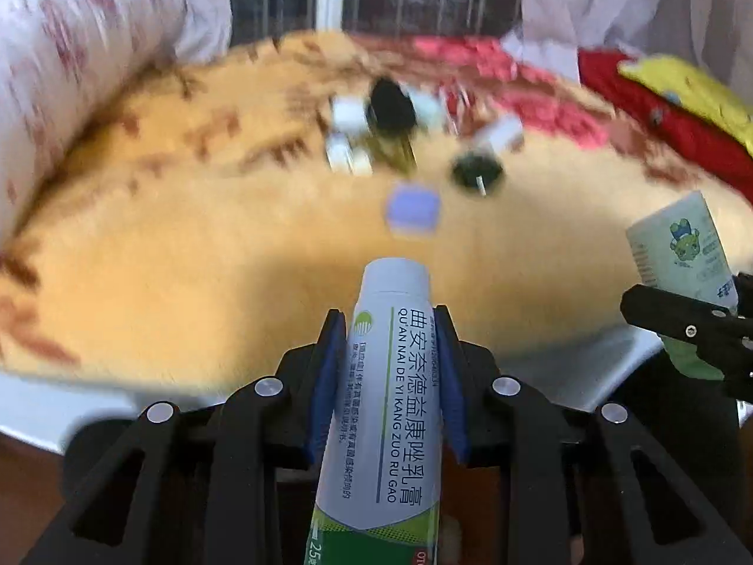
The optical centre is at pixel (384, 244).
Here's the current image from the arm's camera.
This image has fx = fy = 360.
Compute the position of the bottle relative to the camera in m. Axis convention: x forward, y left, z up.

[0.118, -0.126, -0.008]

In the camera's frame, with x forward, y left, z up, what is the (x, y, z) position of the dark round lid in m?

[0.261, -0.064, 0.046]

